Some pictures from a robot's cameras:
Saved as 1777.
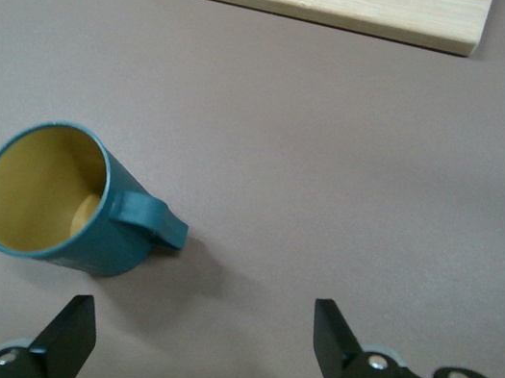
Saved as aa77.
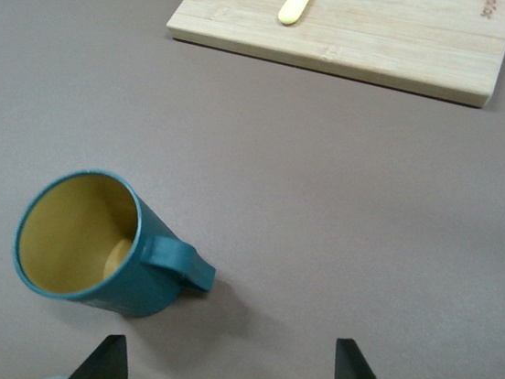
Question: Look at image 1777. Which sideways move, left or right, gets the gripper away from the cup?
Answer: right

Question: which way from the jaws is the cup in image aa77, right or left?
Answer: left

